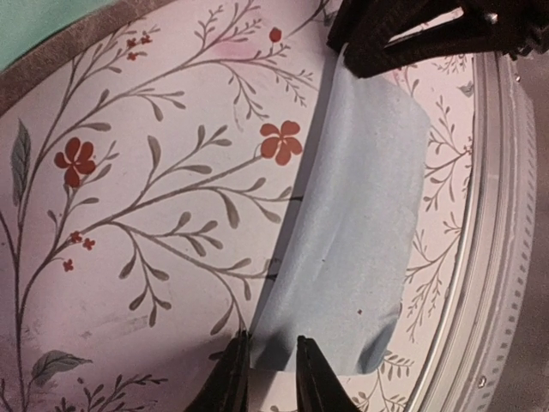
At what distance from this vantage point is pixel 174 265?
91 mm

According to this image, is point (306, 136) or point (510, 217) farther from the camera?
point (510, 217)

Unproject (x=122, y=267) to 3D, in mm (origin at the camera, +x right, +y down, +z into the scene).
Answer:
(-48, 21, 84)

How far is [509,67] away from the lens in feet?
0.67

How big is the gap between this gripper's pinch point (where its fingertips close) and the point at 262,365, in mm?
11

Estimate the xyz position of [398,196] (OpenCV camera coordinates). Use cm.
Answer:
(5.9, -0.2, 12.8)

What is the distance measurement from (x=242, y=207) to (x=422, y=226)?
92mm

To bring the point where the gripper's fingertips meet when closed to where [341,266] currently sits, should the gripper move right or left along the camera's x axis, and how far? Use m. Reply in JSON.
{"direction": "right", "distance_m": 0.028}

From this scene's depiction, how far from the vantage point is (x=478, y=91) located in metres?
0.17

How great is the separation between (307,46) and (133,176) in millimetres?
90

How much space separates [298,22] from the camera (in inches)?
4.53

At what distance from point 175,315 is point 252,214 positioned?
0.04 meters

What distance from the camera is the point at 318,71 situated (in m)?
0.12

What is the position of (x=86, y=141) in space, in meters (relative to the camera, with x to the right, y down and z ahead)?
(-0.061, -0.020, 0.082)

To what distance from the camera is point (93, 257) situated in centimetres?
8.1

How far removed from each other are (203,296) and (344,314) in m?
0.06

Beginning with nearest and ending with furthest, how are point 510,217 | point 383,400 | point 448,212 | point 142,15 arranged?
point 142,15 → point 383,400 → point 448,212 → point 510,217

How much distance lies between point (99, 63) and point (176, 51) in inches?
1.15

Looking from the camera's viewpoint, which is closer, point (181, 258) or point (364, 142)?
point (181, 258)

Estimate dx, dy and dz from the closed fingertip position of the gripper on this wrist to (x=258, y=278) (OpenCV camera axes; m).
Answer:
(-0.005, -0.025, 0.007)

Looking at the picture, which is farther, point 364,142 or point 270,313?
point 364,142

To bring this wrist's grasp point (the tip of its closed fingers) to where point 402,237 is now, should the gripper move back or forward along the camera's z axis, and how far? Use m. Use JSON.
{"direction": "forward", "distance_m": 0.034}

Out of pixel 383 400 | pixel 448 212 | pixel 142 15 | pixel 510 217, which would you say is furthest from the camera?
pixel 510 217

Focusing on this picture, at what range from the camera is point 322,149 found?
0.11 m

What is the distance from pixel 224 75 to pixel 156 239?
63 mm

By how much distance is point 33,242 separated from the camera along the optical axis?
73mm

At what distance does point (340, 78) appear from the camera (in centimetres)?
12.1
